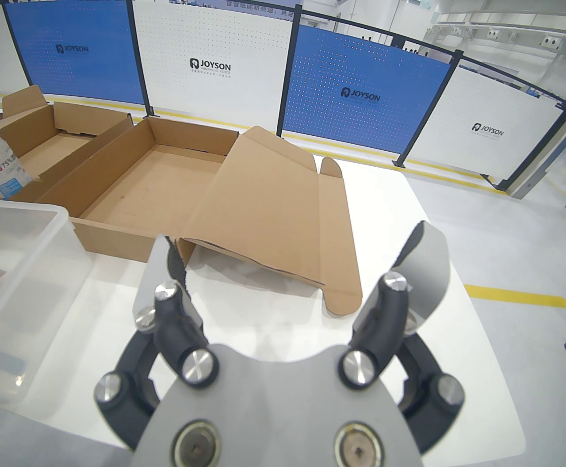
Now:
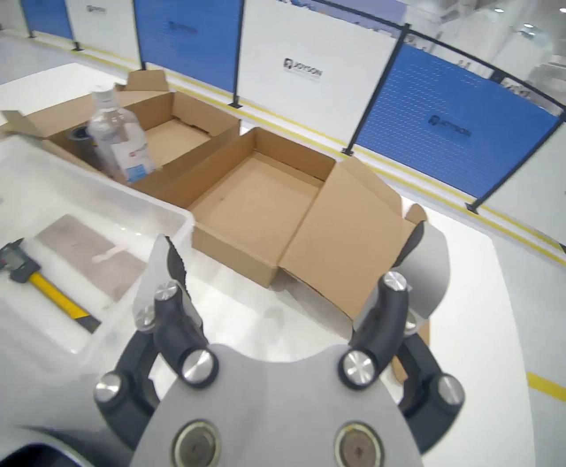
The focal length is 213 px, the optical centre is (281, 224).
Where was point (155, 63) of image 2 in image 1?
[51, 93]
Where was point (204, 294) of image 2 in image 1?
[112, 294]
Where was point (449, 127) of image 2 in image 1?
[360, 96]
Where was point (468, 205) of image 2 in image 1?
[394, 162]
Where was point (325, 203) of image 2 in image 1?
[229, 171]
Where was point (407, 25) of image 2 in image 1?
[299, 6]
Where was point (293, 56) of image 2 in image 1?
[198, 55]
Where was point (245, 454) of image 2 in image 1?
on the gripper
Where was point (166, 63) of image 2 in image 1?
[64, 90]
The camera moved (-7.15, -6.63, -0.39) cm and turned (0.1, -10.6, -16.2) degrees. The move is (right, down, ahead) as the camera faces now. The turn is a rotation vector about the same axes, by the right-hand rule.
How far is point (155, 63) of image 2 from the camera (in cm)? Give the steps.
In image 1: (51, 93)
Lens distortion: too large to triangulate
Depth by eye ≈ 267.9 cm
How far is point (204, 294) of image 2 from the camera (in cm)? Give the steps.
In image 1: (112, 294)
Lens distortion: too large to triangulate
Depth by eye ≈ 30.0 cm
